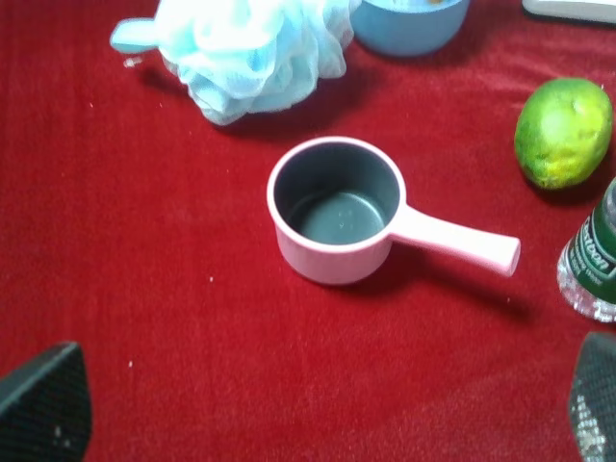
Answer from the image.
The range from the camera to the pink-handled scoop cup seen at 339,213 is 0.421 m.
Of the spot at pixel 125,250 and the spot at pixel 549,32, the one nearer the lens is the spot at pixel 125,250.
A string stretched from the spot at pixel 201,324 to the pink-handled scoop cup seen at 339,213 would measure 0.124 m.
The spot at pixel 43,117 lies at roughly 0.469 m from the camera.
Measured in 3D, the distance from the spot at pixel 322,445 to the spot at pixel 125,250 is 0.188 m.
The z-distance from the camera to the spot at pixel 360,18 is 0.478 m.
